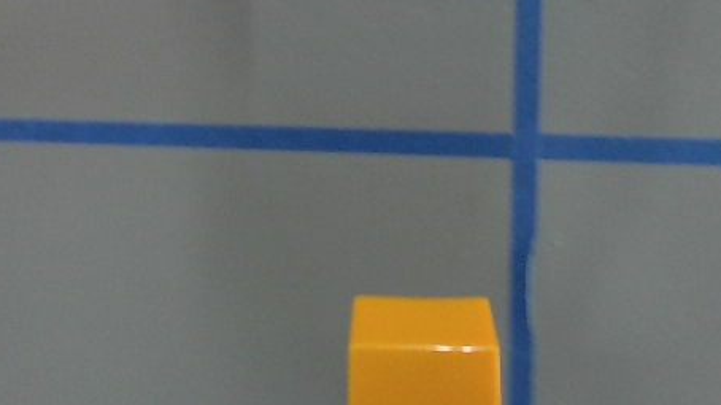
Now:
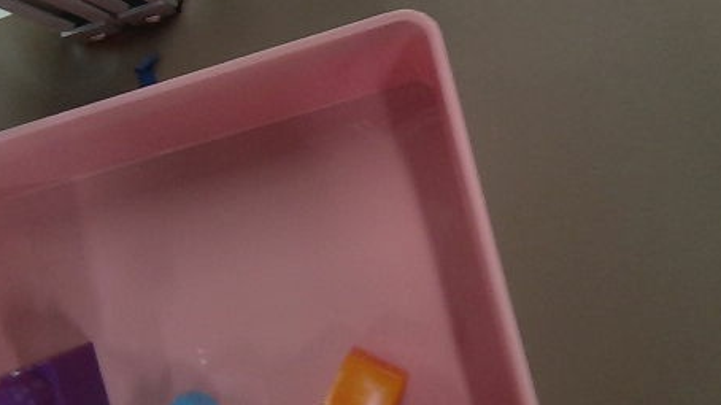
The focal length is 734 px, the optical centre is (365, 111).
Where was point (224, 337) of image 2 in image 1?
out of view
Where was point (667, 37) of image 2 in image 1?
out of view
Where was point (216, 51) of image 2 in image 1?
out of view
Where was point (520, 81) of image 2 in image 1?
out of view
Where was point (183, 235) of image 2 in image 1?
out of view
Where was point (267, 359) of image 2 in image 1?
out of view
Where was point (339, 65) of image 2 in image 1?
out of view
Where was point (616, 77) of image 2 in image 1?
out of view
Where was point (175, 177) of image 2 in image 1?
out of view
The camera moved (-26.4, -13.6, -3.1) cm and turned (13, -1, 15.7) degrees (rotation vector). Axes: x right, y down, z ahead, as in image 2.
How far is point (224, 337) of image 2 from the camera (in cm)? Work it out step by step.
In image 1: out of view, so can't triangulate
Depth by eye: about 38.6 cm
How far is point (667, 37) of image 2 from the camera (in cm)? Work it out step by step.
In image 1: out of view, so can't triangulate
Depth by eye: about 36.4 cm
